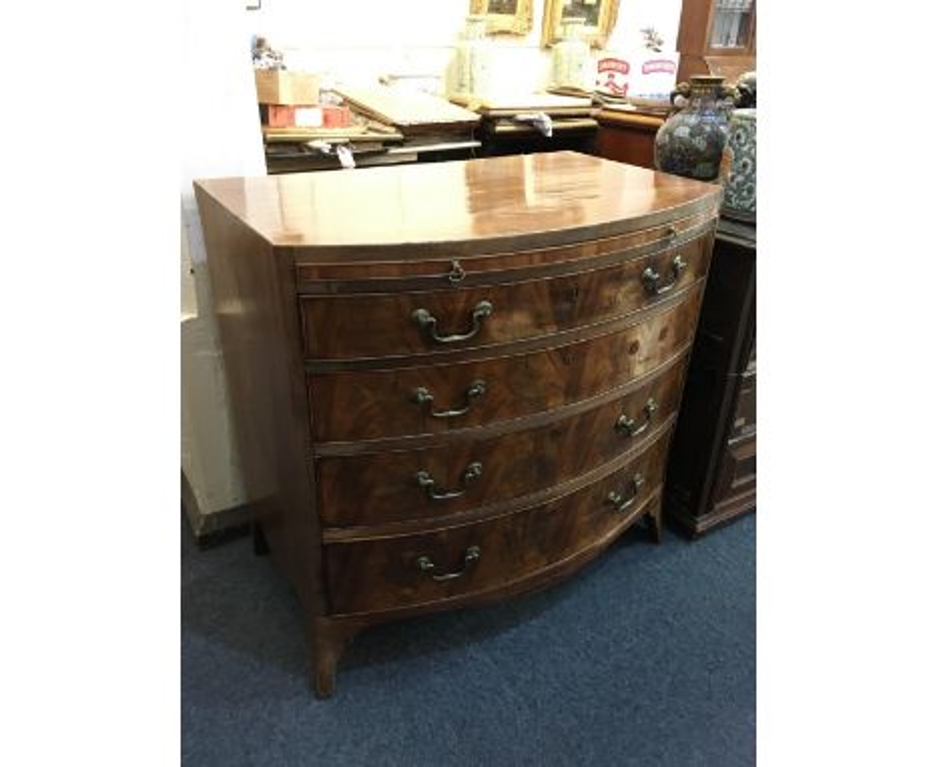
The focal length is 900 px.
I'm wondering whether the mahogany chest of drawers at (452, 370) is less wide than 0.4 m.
No.
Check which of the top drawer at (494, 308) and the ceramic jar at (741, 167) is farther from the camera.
Comparing how far the top drawer at (494, 308) and the ceramic jar at (741, 167) are from the camera, the farther is the ceramic jar.
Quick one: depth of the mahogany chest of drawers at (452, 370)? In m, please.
Seen from the camera, the mahogany chest of drawers at (452, 370) lies at a depth of 1.74 m.
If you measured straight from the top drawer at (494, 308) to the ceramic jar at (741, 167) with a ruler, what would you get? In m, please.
The direct distance between the top drawer at (494, 308) and the ceramic jar at (741, 167) works out to 0.92 m.
